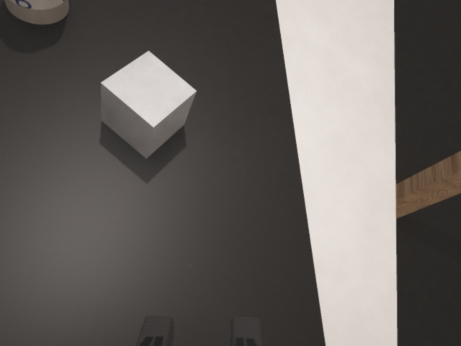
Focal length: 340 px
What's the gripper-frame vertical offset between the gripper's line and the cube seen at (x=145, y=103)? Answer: Looks like 6.4 cm up.
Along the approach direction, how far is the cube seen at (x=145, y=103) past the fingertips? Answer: 13.0 cm ahead.
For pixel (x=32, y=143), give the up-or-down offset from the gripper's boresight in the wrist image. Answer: Offset is 3.6 cm up.
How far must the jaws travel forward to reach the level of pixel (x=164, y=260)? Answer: About 10.1 cm along the axis.
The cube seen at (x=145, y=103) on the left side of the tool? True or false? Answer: True.
